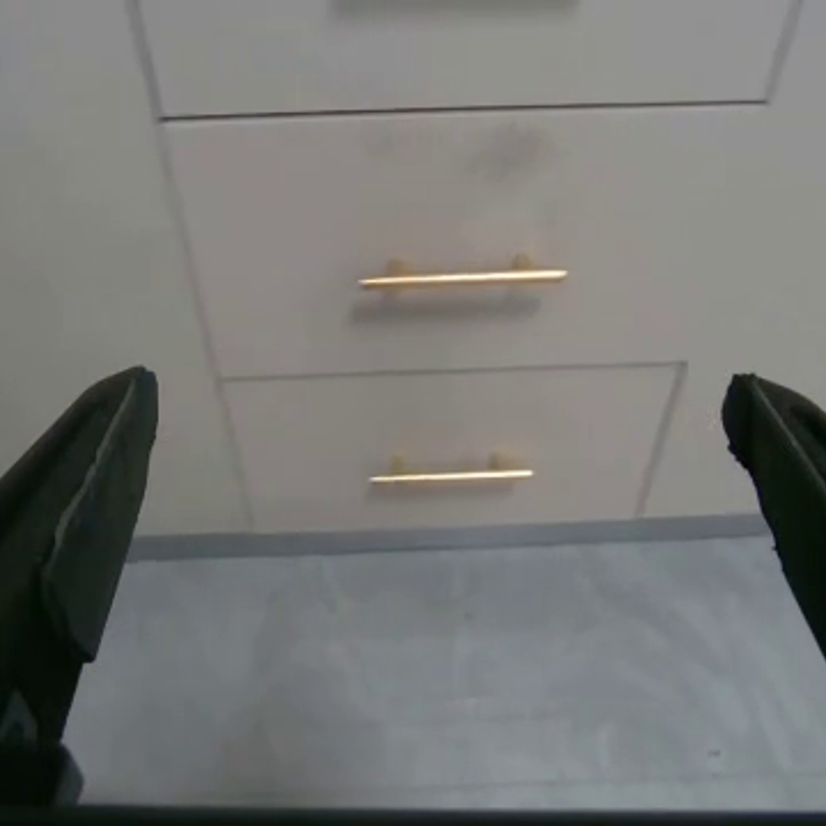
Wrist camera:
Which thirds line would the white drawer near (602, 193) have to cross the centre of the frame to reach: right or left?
left
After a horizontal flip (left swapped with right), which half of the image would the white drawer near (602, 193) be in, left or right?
left
